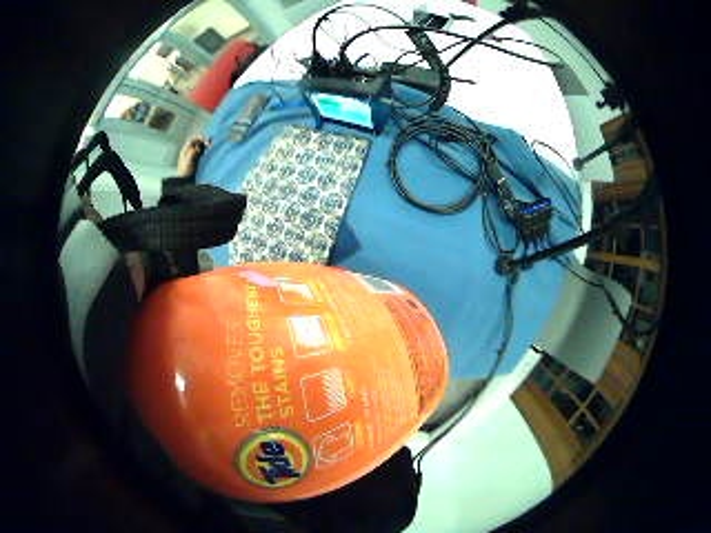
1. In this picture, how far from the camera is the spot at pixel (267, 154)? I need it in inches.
10.2
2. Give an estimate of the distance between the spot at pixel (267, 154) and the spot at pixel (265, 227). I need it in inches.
5.7
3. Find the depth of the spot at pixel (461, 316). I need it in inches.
10.0
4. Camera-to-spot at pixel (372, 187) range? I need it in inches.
9.8
